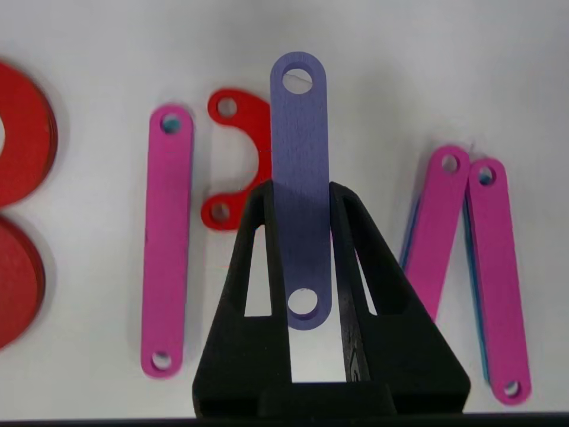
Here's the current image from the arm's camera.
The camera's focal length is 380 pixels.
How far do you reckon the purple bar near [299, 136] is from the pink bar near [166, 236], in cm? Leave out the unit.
9.1
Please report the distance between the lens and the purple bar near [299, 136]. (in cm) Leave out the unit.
11.9
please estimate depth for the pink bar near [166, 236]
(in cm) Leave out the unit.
17.9
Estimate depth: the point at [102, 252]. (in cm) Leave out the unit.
18.6
